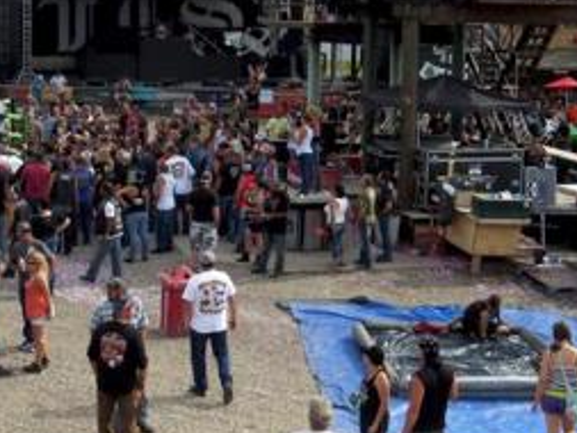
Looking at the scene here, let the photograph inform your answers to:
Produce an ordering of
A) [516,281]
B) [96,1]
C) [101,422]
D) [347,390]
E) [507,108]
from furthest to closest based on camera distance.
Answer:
[96,1], [507,108], [516,281], [347,390], [101,422]

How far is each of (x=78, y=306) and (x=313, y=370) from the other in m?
3.52

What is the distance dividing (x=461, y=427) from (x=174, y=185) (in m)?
7.78

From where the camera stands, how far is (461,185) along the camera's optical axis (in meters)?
19.0

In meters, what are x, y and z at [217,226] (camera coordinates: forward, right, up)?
(19.23, -1.14, -0.16)

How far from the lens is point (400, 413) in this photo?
11.7 metres

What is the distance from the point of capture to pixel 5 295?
596 inches

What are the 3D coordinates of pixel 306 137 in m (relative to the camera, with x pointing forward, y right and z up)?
(20.72, 0.32, 1.37)

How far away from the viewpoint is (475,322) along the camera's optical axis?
543 inches

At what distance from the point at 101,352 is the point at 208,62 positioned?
37024mm

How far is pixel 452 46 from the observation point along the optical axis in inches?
1012

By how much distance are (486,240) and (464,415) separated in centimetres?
626

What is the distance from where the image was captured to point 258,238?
18.0 m

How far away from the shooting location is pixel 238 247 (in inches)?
717

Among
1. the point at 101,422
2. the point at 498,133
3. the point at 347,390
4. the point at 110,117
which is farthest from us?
the point at 110,117

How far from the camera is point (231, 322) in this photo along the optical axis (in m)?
11.4

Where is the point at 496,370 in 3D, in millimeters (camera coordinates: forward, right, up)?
(12732, 2189, -1621)

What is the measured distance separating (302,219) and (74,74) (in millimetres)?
27940

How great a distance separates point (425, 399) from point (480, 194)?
9463mm

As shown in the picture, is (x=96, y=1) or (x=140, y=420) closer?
(x=140, y=420)

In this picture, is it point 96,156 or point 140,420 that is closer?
point 140,420

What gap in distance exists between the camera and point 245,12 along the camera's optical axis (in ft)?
151
